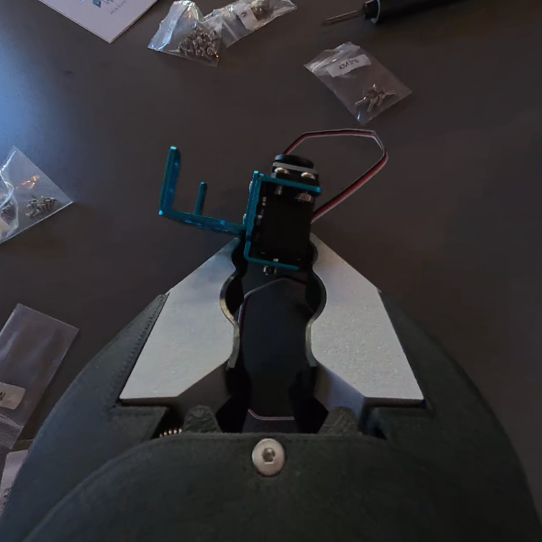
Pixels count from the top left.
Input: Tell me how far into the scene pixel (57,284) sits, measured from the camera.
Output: about 16.5 centimeters
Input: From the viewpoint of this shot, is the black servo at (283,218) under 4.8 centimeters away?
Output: no
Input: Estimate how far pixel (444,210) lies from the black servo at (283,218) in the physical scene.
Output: about 10.5 centimeters
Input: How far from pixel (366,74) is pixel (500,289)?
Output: about 15.7 centimeters
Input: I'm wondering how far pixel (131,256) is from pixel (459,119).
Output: about 21.7 centimeters
